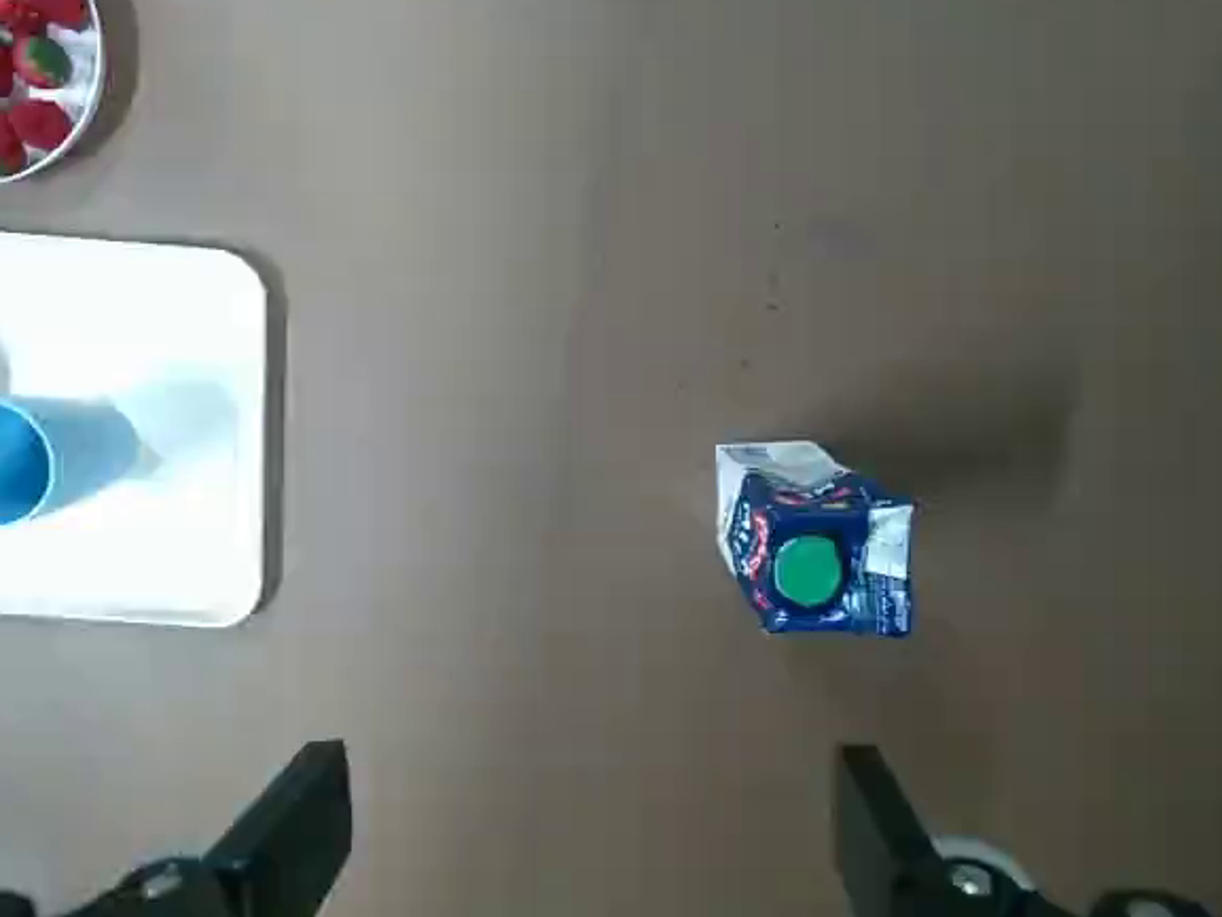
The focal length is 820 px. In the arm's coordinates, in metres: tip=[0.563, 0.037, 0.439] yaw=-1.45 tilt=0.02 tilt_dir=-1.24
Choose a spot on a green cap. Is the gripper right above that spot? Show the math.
Green cap: pixel (807, 572)
Where the gripper would land: (622, 473)
Error right in the picture ≈ 0.092 m
Error up in the picture ≈ -0.027 m
Picture right, in the arm's axes = (cos(yaw), sin(yaw)) = (cos(-1.45), sin(-1.45)) = (0.121, -0.993)
Picture up, in the arm's axes = (-sin(yaw), cos(yaw)) = (0.993, 0.121)
Move = error right × picture right + error up × picture up = 0.092 × (0.121, -0.993) + (-0.027) × (0.993, 0.121) = (-0.016, -0.095) m
Target = tip + move = (0.563, 0.037) + (-0.016, -0.095) = (0.547, -0.058) m
Length of the move = √((-0.016)² + (-0.095)²) = 0.096 m
Lined up (within 0.02 m)? 0.096 ≥ 0.02, so no
